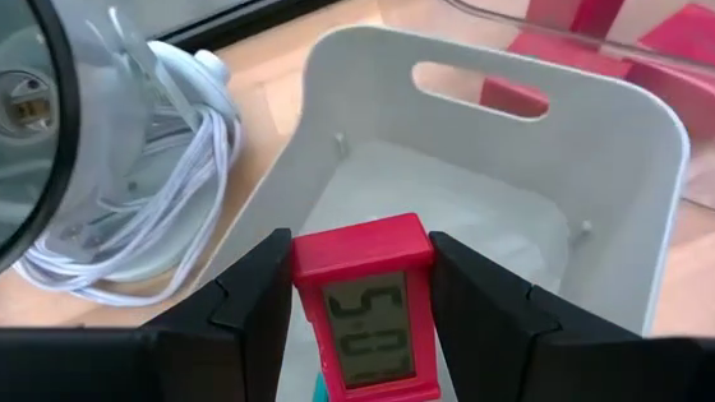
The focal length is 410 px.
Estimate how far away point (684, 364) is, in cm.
3.6
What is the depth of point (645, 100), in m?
0.133
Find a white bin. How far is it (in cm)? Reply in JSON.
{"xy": [549, 189], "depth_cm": 19.5}
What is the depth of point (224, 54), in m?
0.307
